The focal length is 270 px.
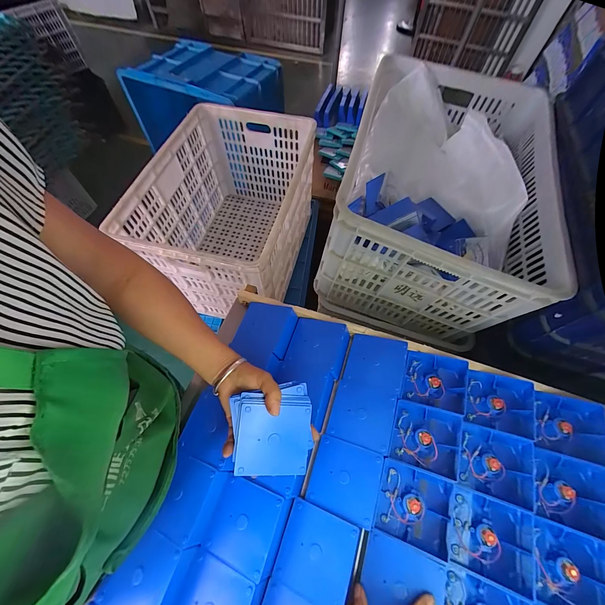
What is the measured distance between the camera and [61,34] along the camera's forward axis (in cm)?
145.9

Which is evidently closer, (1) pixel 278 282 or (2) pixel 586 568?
(2) pixel 586 568

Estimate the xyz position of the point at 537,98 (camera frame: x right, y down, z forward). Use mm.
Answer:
(557, -482, 646)

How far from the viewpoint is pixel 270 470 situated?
346mm

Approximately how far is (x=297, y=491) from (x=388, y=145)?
2.861ft

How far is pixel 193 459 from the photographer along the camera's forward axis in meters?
0.399

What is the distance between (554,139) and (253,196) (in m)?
0.965

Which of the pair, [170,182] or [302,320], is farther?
[170,182]

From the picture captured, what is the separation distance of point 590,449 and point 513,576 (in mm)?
212

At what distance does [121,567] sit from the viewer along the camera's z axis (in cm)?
34.8

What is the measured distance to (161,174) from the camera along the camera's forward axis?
0.793 metres

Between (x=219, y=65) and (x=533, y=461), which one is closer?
(x=533, y=461)

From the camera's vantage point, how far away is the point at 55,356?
0.556 feet

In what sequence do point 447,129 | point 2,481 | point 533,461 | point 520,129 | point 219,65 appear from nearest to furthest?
point 2,481, point 533,461, point 520,129, point 447,129, point 219,65

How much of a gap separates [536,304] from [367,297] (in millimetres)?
314

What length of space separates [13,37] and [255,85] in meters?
0.972

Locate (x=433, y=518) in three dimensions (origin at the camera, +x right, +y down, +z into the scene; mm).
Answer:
(185, 306, 385)

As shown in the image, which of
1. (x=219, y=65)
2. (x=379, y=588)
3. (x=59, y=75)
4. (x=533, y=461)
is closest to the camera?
(x=379, y=588)

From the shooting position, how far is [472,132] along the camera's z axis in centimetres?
67.6

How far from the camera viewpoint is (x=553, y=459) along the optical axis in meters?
0.409

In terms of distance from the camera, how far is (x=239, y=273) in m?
0.641

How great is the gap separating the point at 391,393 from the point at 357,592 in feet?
0.797

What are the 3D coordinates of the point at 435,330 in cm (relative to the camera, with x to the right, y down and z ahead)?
(33.2, 6.9, 68.3)
